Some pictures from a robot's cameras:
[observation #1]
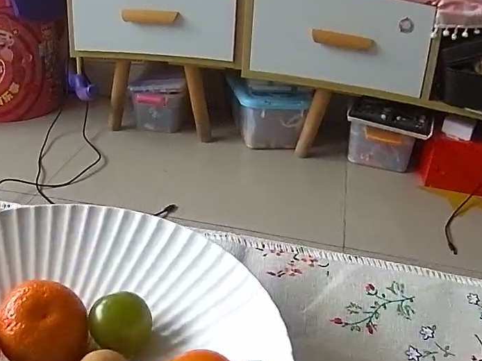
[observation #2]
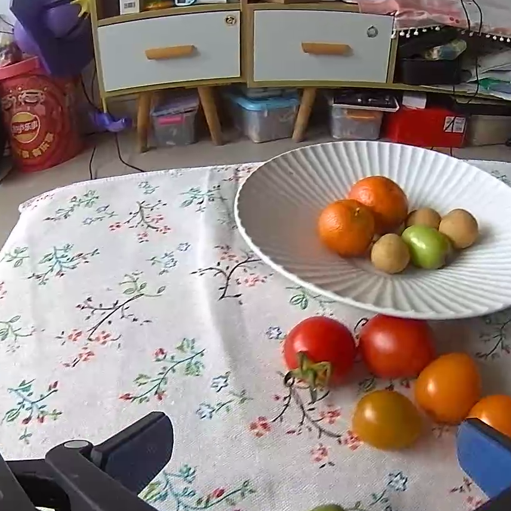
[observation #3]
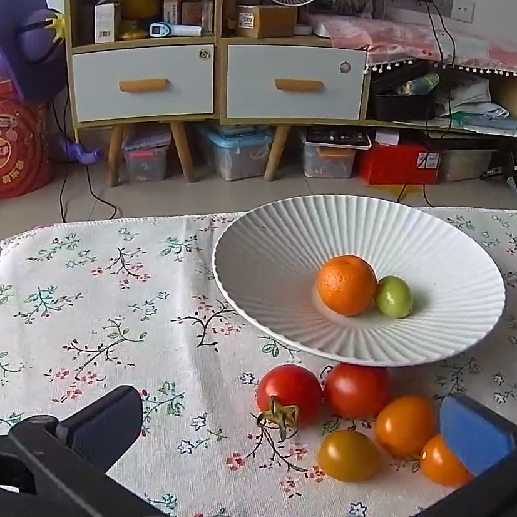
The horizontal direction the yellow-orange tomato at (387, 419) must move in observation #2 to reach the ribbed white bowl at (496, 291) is right.
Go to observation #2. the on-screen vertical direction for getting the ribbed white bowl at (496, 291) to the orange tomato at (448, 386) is down
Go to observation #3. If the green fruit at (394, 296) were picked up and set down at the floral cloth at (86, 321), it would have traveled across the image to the left.
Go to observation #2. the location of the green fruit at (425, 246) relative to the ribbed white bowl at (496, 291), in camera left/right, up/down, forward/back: 3.1 centimeters to the left, 3.0 centimeters up and 4.1 centimeters forward
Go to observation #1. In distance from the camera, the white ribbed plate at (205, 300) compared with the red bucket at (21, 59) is closer.
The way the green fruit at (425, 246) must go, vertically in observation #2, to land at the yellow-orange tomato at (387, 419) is down.
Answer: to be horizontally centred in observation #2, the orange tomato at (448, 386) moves left.
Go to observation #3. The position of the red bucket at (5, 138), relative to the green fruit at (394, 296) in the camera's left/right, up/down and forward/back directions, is 84.9 centimeters to the left, 40.9 centimeters up and 73.4 centimeters forward.
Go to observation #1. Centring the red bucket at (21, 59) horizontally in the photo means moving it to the right.
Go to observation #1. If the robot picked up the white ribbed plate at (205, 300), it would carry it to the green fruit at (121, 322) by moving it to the left in the frame.
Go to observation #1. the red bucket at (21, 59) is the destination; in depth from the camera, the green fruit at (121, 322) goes farther
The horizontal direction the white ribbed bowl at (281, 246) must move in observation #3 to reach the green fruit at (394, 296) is right.
